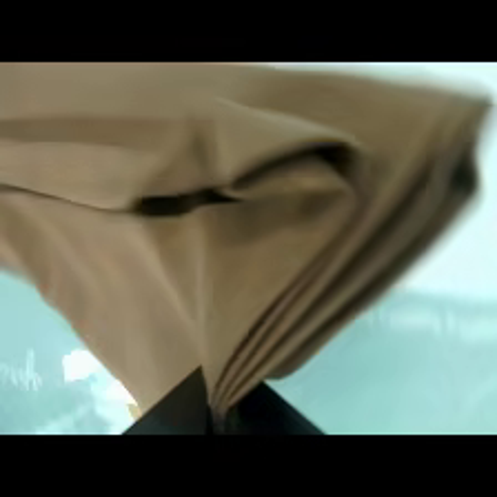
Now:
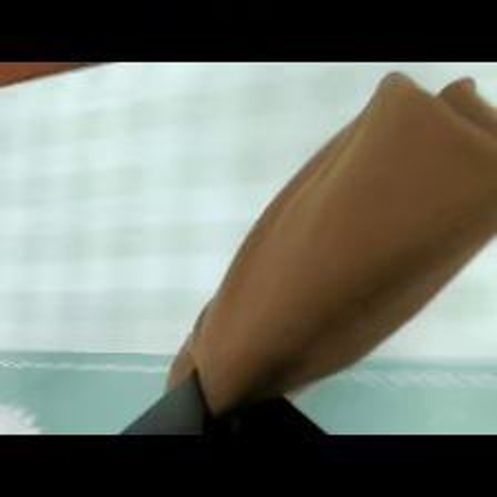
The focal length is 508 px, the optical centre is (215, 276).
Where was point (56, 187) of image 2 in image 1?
out of view
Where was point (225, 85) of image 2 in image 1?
out of view
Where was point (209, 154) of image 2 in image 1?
out of view
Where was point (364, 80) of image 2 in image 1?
out of view
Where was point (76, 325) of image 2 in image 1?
out of view
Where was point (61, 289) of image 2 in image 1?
out of view
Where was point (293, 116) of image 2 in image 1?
out of view
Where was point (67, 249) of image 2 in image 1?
out of view
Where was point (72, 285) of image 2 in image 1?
out of view
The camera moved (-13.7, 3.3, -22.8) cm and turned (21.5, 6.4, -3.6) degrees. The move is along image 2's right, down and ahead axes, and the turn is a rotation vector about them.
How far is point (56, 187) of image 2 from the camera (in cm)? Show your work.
Same point in image 1: out of view, so can't triangulate
Depth by eye ≈ 69.7 cm
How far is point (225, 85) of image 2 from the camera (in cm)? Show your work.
Same point in image 1: out of view, so can't triangulate
Depth by eye ≈ 59.1 cm
